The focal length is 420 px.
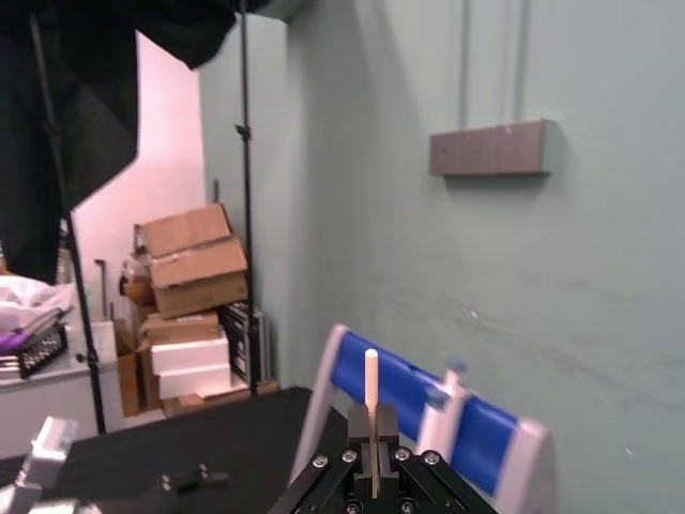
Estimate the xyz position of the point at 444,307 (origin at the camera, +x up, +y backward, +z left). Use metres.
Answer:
(-0.100, -0.960, -0.223)

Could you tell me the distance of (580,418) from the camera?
70.9cm

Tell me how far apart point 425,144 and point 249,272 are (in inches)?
26.23

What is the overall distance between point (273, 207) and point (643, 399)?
55.41 inches

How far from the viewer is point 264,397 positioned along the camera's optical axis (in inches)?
36.12

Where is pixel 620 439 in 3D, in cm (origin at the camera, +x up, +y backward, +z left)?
(-27.7, -65.8, -43.1)

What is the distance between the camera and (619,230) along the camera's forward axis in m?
0.63

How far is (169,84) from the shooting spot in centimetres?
246.0

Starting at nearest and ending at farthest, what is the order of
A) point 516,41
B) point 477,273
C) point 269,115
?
point 516,41 < point 477,273 < point 269,115

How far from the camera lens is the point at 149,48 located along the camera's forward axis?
2385mm

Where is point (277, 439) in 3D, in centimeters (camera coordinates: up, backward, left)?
(-32.2, -77.0, 12.6)

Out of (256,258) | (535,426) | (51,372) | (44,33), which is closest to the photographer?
(535,426)

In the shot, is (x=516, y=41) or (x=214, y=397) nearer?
(x=516, y=41)

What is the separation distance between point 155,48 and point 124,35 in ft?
4.77

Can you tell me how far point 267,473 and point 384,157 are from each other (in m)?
0.78

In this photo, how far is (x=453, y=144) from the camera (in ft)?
2.76

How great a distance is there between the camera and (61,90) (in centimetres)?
107.8

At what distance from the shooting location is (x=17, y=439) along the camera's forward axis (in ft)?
3.74

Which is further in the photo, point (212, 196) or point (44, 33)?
point (212, 196)

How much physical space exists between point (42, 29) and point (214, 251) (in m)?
0.99

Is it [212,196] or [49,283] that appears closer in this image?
[49,283]

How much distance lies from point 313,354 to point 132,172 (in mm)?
1685

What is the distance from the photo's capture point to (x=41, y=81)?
1006 millimetres
